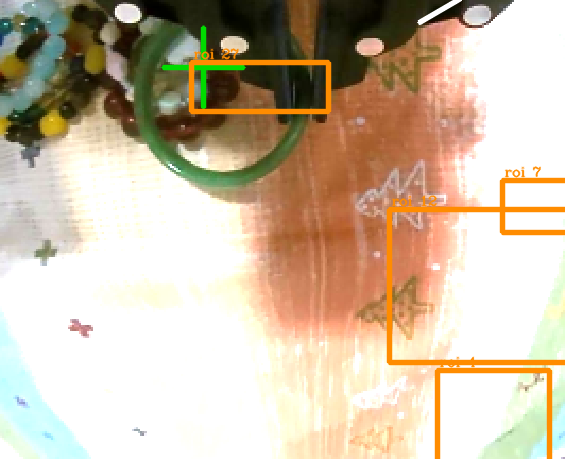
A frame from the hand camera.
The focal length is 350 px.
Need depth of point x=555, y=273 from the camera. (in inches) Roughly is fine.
7 inches.
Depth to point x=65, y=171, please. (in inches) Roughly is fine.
6 inches.
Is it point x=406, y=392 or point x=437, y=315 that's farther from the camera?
Point x=406, y=392.
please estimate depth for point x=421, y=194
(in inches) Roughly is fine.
6 inches.
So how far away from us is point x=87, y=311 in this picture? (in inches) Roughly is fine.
7 inches.
